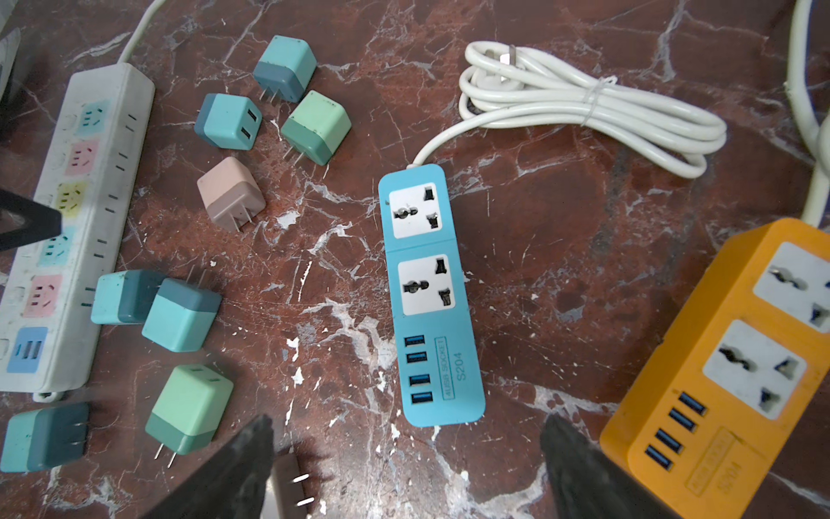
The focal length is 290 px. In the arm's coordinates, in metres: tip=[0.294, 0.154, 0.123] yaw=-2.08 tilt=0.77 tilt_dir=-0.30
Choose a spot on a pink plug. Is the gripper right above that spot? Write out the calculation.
Pink plug: at (287, 485)
Spot straight below the gripper: (434, 394)
Gap right in the image: about -0.100 m
Gap up in the image: about -0.057 m
Image right, in the arm's axes = (cos(yaw), sin(yaw)) = (cos(-2.08), sin(-2.08)) = (-0.487, -0.873)
Image up, in the arm's axes = (-sin(yaw), cos(yaw)) = (0.873, -0.487)
Move = gap right * image right + gap up * image up = -0.100 * (-0.487, -0.873) + (-0.057) * (0.873, -0.487) = (-0.001, 0.115) m
Target = tip + move = (0.294, 0.154) + (-0.001, 0.115) = (0.293, 0.269) m
Length of the move = sqrt((-0.001)^2 + 0.115^2) = 0.115 m
Lined up (within 0.02 m)? 0.115 >= 0.02, so no
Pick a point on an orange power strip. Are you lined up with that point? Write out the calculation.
Orange power strip: at (727, 373)
Spot straight below the gripper: (434, 394)
Gap right in the image: about 0.152 m
Gap up in the image: about 0.015 m
Image right, in the arm's axes = (cos(yaw), sin(yaw)) = (cos(-2.08), sin(-2.08)) = (-0.487, -0.873)
Image up, in the arm's axes = (-sin(yaw), cos(yaw)) = (0.873, -0.487)
Move = gap right * image right + gap up * image up = 0.152 * (-0.487, -0.873) + 0.015 * (0.873, -0.487) = (-0.061, -0.140) m
Target = tip + move = (0.294, 0.154) + (-0.061, -0.140) = (0.233, 0.014) m
Length of the move = sqrt((-0.061)^2 + (-0.140)^2) = 0.153 m
Lined up (within 0.02 m)? 0.153 >= 0.02, so no
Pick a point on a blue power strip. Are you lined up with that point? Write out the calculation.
Blue power strip: at (426, 292)
Spot straight below the gripper: (434, 394)
Gap right in the image: about -0.004 m
Gap up in the image: about 0.058 m
Image right, in the arm's axes = (cos(yaw), sin(yaw)) = (cos(-2.08), sin(-2.08)) = (-0.487, -0.873)
Image up, in the arm's axes = (-sin(yaw), cos(yaw)) = (0.873, -0.487)
Move = gap right * image right + gap up * image up = -0.004 * (-0.487, -0.873) + 0.058 * (0.873, -0.487) = (0.053, -0.025) m
Target = tip + move = (0.294, 0.154) + (0.053, -0.025) = (0.347, 0.129) m
Length of the move = sqrt(0.053^2 + (-0.025)^2) = 0.059 m
Lined up (within 0.02 m)? 0.059 >= 0.02, so no
